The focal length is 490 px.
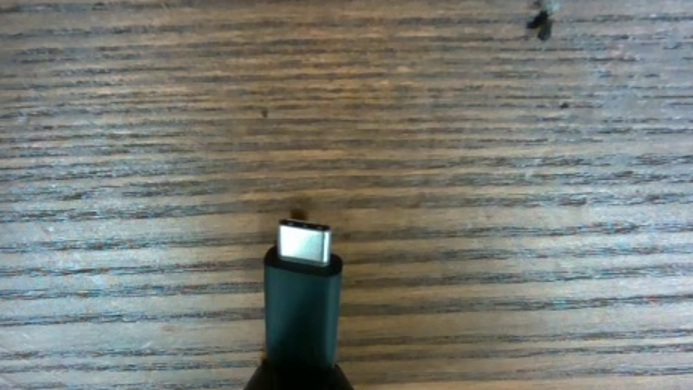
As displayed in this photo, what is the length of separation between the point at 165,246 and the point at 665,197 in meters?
0.080

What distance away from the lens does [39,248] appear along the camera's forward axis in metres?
0.076

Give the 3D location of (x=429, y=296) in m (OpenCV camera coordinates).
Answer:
(0.014, 0.018, 0.087)

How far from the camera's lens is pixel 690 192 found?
8.1 centimetres

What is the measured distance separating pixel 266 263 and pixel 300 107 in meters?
0.026

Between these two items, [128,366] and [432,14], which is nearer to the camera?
[432,14]

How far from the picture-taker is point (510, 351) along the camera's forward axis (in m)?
0.095

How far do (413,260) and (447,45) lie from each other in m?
0.035

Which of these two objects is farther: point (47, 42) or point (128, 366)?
point (128, 366)

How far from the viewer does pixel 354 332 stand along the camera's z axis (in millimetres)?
90

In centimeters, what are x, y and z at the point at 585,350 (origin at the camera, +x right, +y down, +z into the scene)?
(4.5, 3.0, 9.6)

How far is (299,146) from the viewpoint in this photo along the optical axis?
7.2 cm

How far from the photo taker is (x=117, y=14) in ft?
0.200

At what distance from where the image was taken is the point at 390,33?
6.5cm

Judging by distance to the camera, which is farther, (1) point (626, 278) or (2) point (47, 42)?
(1) point (626, 278)

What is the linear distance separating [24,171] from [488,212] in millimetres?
72

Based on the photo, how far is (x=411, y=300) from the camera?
0.286ft

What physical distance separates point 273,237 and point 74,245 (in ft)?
0.109

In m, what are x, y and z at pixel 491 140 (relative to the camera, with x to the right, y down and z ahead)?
(0.021, -0.008, 0.074)

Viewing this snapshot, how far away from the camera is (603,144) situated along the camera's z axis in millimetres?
75

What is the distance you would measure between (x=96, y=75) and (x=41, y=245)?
0.032 meters
